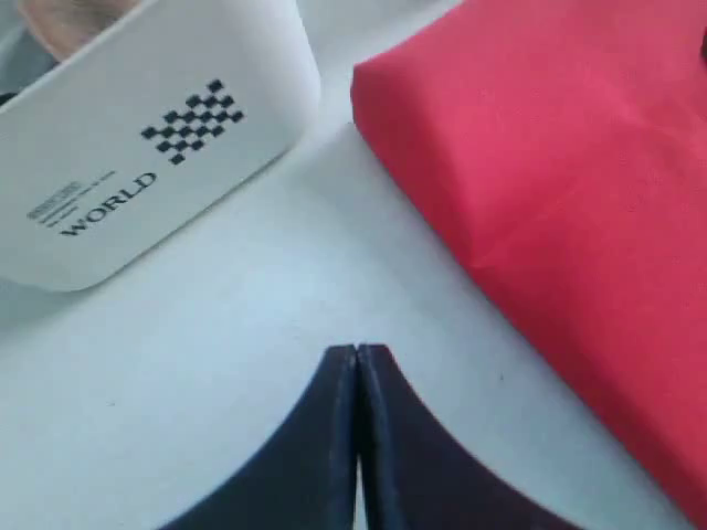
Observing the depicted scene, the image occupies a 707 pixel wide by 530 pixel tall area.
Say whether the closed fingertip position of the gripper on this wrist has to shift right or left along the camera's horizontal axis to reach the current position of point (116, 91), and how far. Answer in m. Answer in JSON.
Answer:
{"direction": "left", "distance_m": 0.107}

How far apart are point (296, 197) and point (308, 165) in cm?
2.3

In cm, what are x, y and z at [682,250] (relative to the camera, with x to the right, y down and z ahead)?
(15.2, 0.4, 25.3)

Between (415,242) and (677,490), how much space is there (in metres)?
0.17

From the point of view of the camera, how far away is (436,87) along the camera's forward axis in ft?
0.93

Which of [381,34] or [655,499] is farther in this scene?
[381,34]

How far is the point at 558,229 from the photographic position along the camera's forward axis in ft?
0.88

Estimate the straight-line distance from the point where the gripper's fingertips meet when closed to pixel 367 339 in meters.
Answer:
0.19

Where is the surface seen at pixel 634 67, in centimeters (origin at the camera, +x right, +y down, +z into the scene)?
(15.0, -9.2, 29.0)

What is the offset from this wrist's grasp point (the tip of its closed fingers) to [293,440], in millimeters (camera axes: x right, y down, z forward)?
(-10, -3, -41)

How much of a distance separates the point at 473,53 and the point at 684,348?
17.2cm

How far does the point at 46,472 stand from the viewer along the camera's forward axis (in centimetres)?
31.8

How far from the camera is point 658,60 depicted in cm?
29.3

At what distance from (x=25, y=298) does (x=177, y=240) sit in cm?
11.0

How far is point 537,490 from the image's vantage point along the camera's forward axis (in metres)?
0.26

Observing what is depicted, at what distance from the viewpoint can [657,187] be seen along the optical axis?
0.27m

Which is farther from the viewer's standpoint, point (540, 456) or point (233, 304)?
point (233, 304)

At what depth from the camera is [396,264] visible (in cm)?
31.8

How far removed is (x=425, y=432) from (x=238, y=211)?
29.0cm

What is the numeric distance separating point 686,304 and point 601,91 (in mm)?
116

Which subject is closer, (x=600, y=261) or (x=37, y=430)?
(x=600, y=261)

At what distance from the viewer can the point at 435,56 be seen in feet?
0.94

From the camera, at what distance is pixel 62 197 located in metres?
0.28

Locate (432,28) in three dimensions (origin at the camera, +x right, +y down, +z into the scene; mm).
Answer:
(45, -118, 302)

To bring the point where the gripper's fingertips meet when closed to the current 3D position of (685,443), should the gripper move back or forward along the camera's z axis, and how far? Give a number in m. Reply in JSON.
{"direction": "forward", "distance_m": 0.103}
